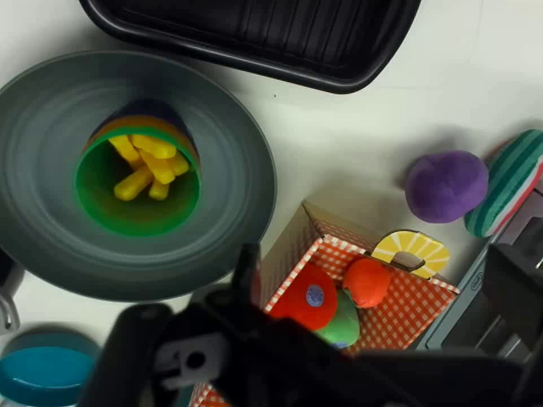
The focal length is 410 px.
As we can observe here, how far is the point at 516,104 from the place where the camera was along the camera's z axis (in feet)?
1.37

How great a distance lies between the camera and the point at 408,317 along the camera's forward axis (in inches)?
17.64

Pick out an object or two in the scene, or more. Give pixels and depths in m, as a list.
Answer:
- red-checked basket [409, 307]: 0.449 m
- larger red toy [306, 295]: 0.417 m
- small rounded orange toy [366, 282]: 0.459 m

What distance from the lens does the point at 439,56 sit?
0.38 m

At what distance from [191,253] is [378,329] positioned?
231 millimetres

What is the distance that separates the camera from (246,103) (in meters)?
0.38

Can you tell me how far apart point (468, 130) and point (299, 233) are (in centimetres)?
20.9

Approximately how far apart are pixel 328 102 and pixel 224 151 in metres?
0.11

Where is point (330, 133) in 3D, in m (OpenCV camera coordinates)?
(0.058, -0.069, 0.405)

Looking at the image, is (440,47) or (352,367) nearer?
(352,367)

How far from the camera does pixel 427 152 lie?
43.3 cm

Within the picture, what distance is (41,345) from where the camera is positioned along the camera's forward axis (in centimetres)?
46.2

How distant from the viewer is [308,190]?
43.6 cm

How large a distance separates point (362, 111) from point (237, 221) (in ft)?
0.55

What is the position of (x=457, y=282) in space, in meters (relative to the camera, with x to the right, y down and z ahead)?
(0.253, 0.108, 0.553)

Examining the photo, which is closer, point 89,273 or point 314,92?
point 314,92

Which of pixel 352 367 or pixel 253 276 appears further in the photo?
pixel 253 276

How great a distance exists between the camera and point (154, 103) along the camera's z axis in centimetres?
33.9
